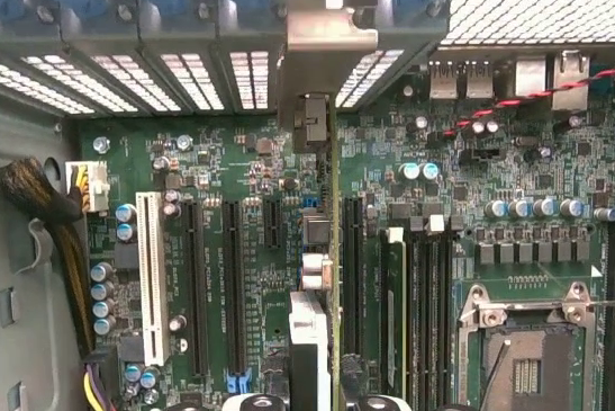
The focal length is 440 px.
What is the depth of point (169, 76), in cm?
15.1
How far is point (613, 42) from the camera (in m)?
0.193
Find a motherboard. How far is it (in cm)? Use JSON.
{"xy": [477, 228], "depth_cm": 23.4}
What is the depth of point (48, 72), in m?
0.143
